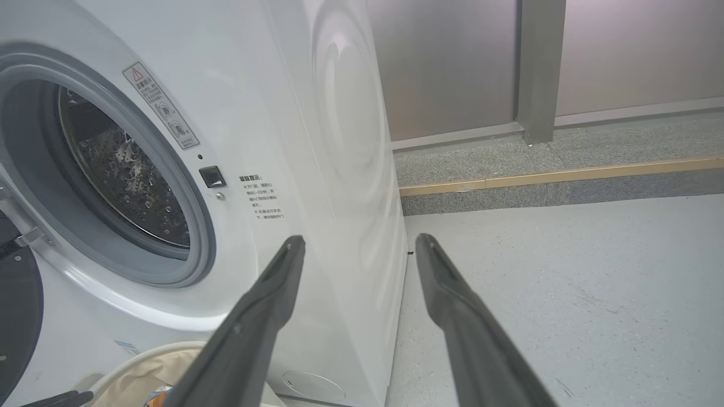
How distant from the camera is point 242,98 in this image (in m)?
0.21

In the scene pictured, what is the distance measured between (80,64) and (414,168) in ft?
3.00

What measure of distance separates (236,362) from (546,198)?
998 millimetres

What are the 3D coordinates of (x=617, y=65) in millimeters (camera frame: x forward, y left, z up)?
(877, -853, 457)

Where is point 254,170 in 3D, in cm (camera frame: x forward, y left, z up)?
(24.6, 9.3, 2.9)

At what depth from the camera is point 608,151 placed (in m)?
0.84

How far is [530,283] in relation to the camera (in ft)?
2.12

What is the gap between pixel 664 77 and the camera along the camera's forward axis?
0.86m

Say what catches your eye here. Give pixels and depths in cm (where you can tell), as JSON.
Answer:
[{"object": "washing machine door", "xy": [17, 316]}, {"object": "steel drum", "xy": [125, 169], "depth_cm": 48.4}]

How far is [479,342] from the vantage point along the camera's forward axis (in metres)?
0.07

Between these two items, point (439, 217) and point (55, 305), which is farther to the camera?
point (439, 217)

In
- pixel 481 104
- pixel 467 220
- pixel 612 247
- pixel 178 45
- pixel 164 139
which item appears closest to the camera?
pixel 178 45

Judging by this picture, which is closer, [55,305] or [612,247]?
[55,305]

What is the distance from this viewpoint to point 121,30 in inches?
8.12

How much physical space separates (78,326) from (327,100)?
68.5cm

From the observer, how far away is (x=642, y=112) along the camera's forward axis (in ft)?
3.00

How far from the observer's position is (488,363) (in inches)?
2.47

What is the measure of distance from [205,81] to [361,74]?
11.19 inches
